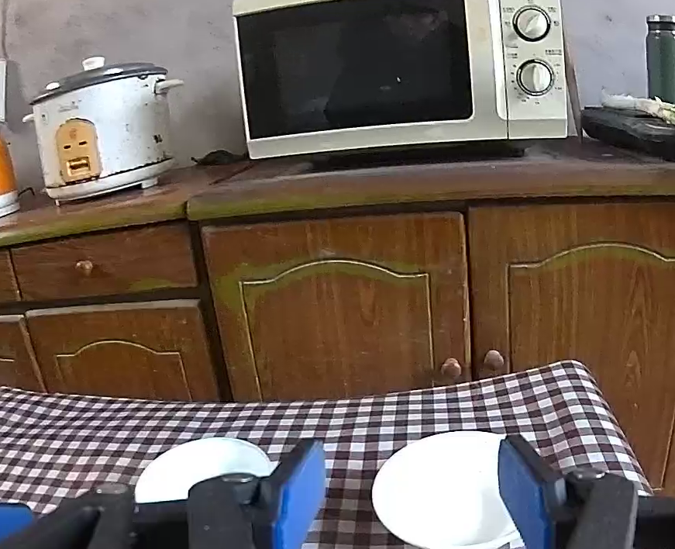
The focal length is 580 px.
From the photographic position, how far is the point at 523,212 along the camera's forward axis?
2.336 feet

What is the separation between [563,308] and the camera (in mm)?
740

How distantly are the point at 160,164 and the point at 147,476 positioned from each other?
67.9cm

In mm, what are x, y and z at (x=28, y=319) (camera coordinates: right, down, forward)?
(-562, 73, 934)

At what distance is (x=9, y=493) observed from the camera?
1.894ft

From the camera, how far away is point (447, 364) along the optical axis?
30.71 inches

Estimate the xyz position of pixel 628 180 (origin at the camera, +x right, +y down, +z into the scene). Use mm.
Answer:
(369, -126, 665)

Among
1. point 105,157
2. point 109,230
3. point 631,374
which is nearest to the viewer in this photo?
point 631,374

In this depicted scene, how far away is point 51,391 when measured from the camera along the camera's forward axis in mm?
975

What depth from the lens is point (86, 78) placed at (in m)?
0.907

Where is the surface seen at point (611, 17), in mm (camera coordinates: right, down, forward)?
(554, -552, 1026)

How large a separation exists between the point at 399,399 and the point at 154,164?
630 millimetres

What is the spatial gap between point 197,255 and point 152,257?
7.5cm

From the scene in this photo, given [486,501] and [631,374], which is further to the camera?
[631,374]

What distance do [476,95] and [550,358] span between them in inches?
14.98

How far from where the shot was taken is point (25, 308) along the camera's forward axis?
0.935 metres

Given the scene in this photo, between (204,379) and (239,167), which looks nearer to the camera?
(204,379)

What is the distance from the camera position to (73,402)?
2.618 ft

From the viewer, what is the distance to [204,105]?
1250 millimetres

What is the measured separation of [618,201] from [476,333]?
0.265m

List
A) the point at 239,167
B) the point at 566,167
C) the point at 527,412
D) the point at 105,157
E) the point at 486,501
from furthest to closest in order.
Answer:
the point at 239,167 > the point at 105,157 > the point at 566,167 > the point at 527,412 > the point at 486,501

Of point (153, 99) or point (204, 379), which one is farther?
point (153, 99)

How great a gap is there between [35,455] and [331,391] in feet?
1.439
